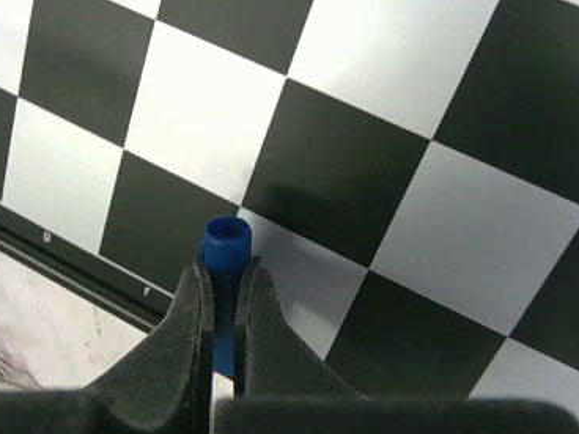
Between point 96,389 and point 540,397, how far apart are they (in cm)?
11.2

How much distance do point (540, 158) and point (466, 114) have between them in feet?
0.058

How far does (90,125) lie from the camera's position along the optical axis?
0.163 m

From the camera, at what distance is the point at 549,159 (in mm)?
130

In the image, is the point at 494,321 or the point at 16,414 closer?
the point at 16,414

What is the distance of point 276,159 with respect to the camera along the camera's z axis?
5.88 inches

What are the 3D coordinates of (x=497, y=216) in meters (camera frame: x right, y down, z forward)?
(0.046, 0.000, 0.138)

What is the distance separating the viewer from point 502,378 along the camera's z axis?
0.151 meters

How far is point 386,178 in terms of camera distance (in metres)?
0.142

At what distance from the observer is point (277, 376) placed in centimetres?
8.2

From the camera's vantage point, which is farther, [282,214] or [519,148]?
[282,214]

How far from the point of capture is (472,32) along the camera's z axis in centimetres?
12.6

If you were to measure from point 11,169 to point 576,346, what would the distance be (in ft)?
0.513

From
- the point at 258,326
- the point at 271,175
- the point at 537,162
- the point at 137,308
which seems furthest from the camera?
the point at 137,308

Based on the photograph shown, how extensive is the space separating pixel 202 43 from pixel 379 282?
0.235 feet

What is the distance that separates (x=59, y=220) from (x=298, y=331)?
0.077 metres

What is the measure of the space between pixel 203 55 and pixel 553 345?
0.105 metres

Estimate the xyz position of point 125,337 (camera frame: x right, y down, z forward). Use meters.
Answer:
(-0.057, 0.042, 0.213)

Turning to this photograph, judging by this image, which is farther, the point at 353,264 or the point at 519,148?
the point at 353,264

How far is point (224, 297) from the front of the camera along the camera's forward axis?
0.118 metres

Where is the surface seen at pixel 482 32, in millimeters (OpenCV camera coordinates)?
(39, -37, 126)

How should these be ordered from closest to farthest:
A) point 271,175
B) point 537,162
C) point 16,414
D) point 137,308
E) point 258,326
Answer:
point 16,414
point 258,326
point 537,162
point 271,175
point 137,308

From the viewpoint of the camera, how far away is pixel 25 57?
0.532 feet
